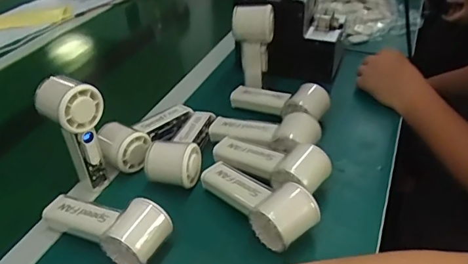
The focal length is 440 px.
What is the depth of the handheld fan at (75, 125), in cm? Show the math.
Edges: (44, 79), (106, 180)
Actual size ≈ 14.6 cm
Apparent size = √((106 - 44)² + (180 - 79)²) = 119 px
Distance = focal length × actual size / apparent size = 440 × 14.6 / 119 = 54.0 cm
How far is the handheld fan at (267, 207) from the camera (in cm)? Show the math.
Edges: (218, 161), (298, 237)
Actual size ≈ 12.8 cm
Apparent size = √((298 - 218)² + (237 - 161)²) = 110 px
Distance = focal length × actual size / apparent size = 440 × 12.8 / 110 = 51.2 cm
